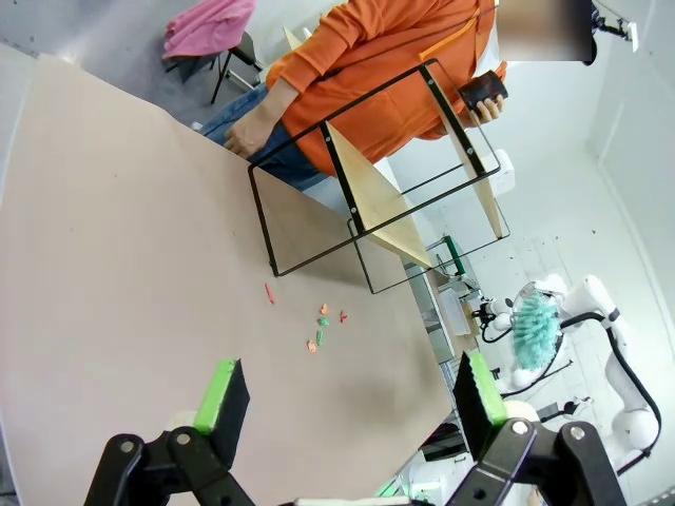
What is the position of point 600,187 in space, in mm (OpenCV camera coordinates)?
(2787, -928, 3438)

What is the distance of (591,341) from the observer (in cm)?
311.6

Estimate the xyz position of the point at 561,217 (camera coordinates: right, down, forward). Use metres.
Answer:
(2.348, -0.591, 3.650)

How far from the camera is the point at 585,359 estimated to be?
10.140 feet

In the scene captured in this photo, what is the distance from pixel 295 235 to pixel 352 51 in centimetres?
39.4

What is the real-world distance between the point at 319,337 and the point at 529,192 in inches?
160.74

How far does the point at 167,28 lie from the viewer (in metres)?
1.96

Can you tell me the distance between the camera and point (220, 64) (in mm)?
2423

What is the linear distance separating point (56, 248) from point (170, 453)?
28.3 cm

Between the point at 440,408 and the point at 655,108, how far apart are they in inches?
117.36

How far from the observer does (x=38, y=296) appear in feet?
0.77

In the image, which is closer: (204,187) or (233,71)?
(204,187)

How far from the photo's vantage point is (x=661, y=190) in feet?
8.12

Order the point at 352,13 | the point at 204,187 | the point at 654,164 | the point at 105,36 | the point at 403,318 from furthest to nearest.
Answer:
the point at 654,164 → the point at 105,36 → the point at 403,318 → the point at 352,13 → the point at 204,187

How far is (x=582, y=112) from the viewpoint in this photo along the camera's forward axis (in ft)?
9.94

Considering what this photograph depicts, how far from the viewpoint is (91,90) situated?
364mm

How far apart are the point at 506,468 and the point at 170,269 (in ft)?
1.29

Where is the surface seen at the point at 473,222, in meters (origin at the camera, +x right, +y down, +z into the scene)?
(1.475, -0.568, 4.201)

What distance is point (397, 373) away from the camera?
873mm

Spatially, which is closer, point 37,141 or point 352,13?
point 37,141

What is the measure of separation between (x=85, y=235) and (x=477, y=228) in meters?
4.26

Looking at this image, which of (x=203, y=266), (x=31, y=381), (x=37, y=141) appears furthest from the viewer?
(x=203, y=266)

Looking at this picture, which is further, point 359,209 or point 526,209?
point 526,209
